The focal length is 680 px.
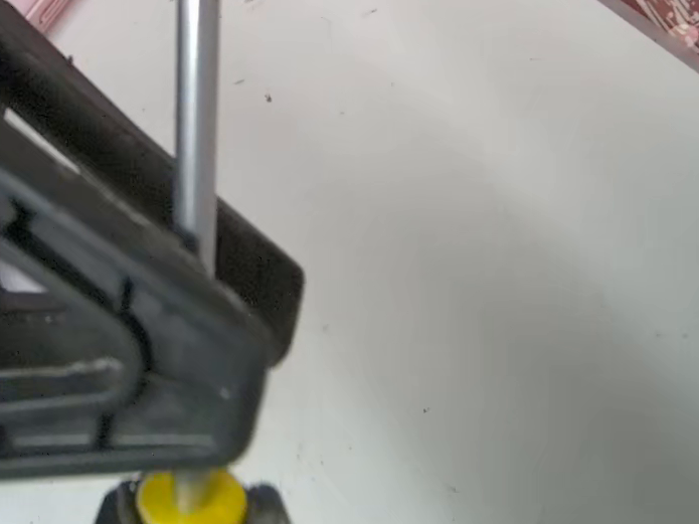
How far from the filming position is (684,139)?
1.586 ft

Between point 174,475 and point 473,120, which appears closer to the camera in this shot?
point 174,475

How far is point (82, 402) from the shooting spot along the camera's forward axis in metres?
0.074

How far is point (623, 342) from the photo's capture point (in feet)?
1.340

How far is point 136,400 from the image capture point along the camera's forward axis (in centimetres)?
7.6

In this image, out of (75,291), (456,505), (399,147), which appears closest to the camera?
(75,291)

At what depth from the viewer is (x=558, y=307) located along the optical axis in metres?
0.412

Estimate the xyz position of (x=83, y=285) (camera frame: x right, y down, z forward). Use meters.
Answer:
(-0.029, 0.003, 0.071)

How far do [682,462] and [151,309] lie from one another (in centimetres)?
36.1

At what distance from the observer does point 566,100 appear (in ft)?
1.603

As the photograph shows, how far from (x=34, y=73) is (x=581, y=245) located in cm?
37.8

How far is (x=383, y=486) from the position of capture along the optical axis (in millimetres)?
353

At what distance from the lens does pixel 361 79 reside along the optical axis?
0.474 metres

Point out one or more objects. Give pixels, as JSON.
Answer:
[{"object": "thin shaft", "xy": [198, 62]}]

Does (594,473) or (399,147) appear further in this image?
(399,147)

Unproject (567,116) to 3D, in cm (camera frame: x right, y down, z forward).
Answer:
(13.7, -9.2, 48.0)

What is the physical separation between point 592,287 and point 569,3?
8.89 inches
